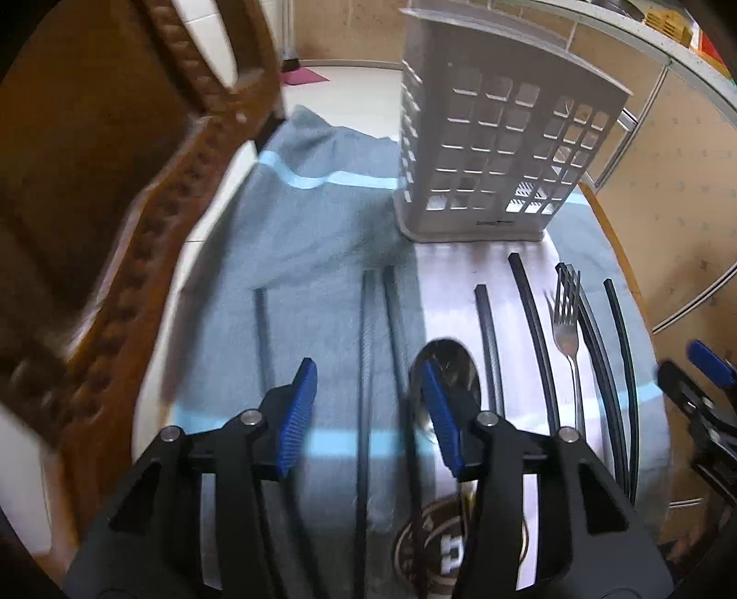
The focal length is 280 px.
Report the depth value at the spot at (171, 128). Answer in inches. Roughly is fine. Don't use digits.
four inches
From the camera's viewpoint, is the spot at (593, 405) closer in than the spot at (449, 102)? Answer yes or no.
no
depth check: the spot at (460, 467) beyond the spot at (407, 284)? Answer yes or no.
no
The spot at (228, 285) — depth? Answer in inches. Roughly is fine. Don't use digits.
seven inches
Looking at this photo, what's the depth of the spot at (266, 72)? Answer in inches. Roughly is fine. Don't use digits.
seven inches
